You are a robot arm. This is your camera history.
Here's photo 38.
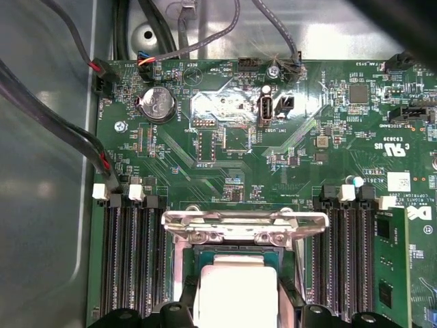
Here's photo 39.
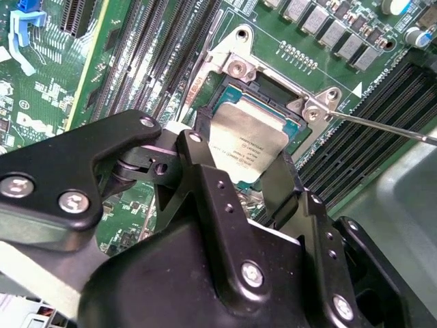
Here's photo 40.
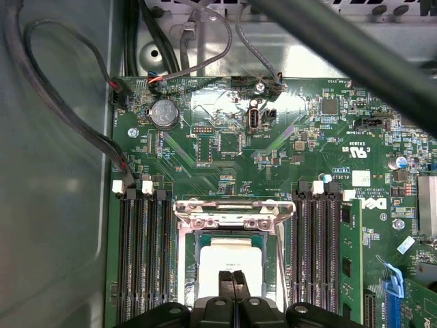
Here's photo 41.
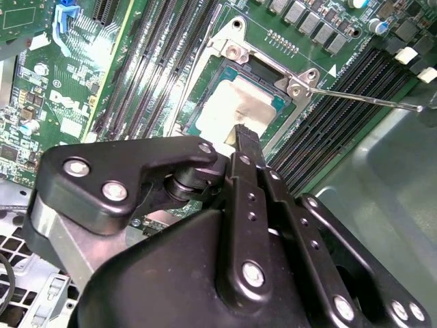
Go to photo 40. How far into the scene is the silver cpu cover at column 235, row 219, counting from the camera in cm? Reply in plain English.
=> Its depth is about 18.6cm.
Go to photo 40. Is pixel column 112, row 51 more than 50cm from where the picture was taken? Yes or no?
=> No.
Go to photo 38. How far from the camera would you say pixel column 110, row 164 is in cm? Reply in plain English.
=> Close to 14.5cm.
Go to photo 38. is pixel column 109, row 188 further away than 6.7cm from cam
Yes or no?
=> Yes.
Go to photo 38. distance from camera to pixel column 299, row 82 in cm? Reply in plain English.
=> Looks like 16.5cm.
